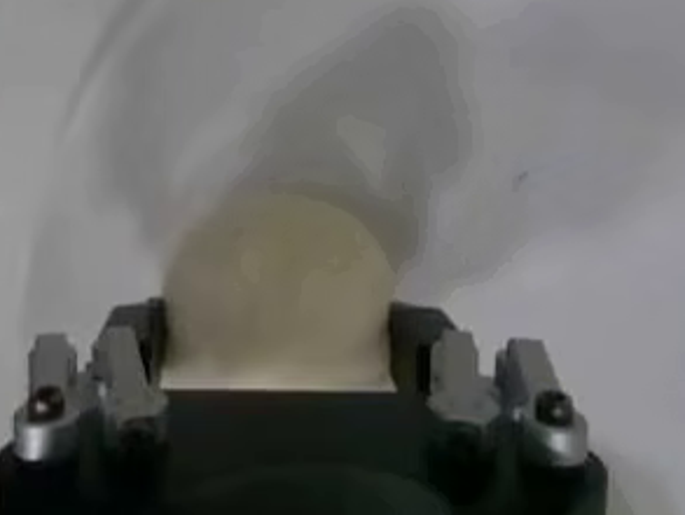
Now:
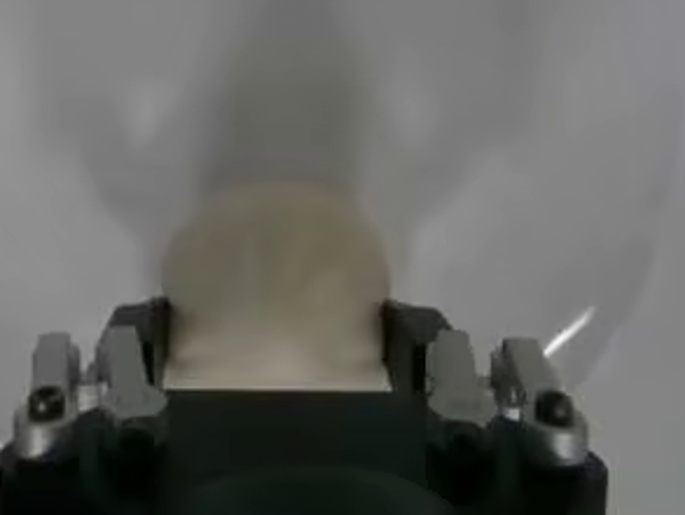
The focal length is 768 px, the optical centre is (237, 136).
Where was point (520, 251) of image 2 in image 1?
out of view
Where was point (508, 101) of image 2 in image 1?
out of view
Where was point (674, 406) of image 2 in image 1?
out of view
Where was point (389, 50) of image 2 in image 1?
out of view
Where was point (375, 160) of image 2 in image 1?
out of view
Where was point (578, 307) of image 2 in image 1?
out of view
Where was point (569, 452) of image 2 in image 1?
on the gripper
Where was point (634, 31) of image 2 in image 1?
out of view
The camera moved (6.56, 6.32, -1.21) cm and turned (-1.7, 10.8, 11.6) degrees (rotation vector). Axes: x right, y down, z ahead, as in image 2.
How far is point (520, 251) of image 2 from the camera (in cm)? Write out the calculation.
Same point in image 1: out of view, so can't triangulate
Depth by eye ~ 27.2 cm
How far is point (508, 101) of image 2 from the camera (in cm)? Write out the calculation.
Same point in image 1: out of view, so can't triangulate
Depth by eye ~ 27.1 cm
